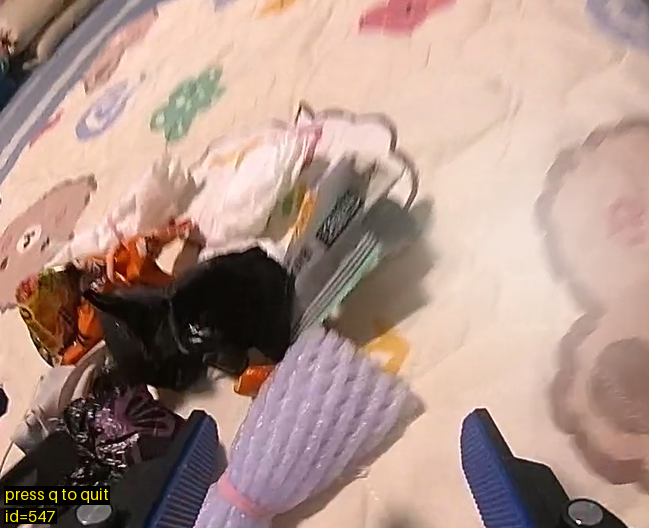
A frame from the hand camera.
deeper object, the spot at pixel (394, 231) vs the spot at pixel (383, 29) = the spot at pixel (383, 29)
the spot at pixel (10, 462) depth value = 285 millimetres
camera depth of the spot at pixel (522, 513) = 78 millimetres
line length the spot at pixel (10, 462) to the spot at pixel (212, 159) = 289 millimetres
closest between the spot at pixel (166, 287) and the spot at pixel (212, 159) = the spot at pixel (166, 287)
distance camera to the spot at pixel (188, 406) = 245 millimetres
